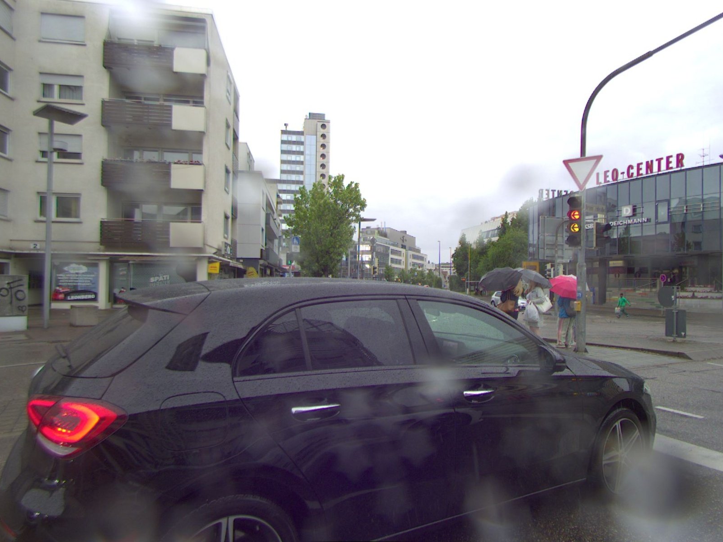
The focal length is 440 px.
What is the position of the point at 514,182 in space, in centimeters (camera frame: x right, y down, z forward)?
(356, -199, 1035)

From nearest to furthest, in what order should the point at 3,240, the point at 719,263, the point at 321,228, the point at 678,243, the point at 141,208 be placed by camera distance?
the point at 3,240, the point at 141,208, the point at 321,228, the point at 678,243, the point at 719,263

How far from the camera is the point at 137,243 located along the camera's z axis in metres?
21.9

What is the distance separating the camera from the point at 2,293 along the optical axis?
12.2 meters

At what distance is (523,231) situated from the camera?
7319cm

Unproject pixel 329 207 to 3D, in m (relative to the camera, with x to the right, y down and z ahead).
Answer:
(-2.24, -4.28, 31.17)

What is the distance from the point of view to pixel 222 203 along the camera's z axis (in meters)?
26.8

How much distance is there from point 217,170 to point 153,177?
3.56 m

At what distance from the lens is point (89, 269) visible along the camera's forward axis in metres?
21.5

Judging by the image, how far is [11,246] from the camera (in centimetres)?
2104

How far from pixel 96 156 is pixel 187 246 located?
5866 millimetres

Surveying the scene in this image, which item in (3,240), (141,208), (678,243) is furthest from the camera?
(678,243)

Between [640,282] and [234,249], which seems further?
[640,282]

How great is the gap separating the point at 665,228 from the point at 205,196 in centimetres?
3904

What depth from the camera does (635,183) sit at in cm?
943

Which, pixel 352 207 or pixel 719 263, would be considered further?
pixel 719 263

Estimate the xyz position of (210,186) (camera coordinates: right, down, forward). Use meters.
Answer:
(-7.98, -4.31, 23.62)

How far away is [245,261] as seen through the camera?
32.2 meters

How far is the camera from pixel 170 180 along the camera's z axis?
2166cm

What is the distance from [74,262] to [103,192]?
351cm

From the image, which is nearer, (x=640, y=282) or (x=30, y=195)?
(x=30, y=195)

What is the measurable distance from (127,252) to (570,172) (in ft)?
64.4

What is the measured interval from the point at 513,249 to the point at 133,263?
187 feet
